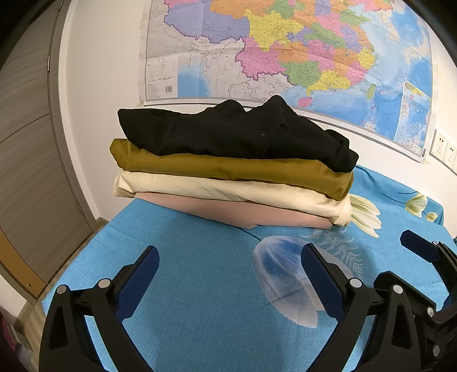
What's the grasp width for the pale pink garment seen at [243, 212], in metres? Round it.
Just about 0.04 metres.
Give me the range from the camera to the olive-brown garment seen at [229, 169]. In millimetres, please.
It's roughly 235 millimetres from the lens.
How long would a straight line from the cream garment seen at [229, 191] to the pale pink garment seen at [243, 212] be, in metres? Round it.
About 0.04 metres apart.
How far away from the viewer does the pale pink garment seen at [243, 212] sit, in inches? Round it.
10 inches, roughly.
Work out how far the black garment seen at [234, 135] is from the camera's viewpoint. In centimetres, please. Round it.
23 centimetres or so.
